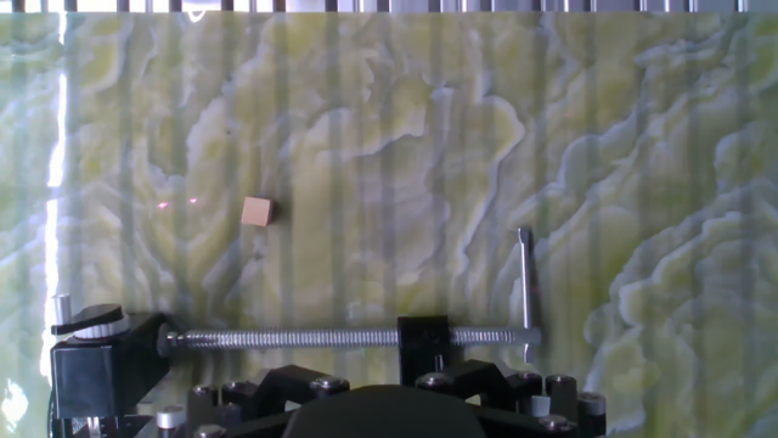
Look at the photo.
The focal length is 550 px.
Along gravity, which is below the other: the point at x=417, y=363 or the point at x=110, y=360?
The point at x=417, y=363 is lower.
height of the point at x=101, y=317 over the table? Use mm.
Its height is 68 mm.
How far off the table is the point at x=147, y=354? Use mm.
It's 38 mm up.
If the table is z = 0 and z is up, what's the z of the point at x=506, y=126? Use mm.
Its height is 0 mm.
